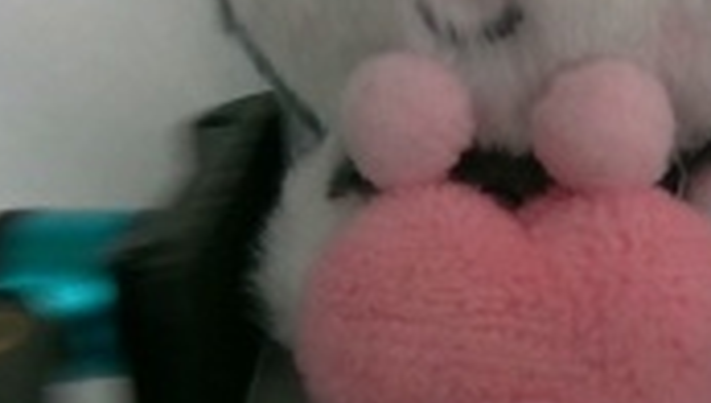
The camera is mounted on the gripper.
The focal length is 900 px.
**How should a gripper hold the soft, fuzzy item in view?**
Gently, with a light squeeze

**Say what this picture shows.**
A close-up of a white plush toy with a fuzzy pink heart and two pale pink pom-poms at its front.

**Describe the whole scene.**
A white plush toy with a pink heart and round pink pom-poms fills the right side of the view. To its left are a blurry black object and something shiny and teal, with a plain pale grey surface above them.

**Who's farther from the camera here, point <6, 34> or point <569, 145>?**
Point <6, 34>.

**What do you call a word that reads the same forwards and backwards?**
A palindrome

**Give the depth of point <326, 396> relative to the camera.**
5.6 centimeters.

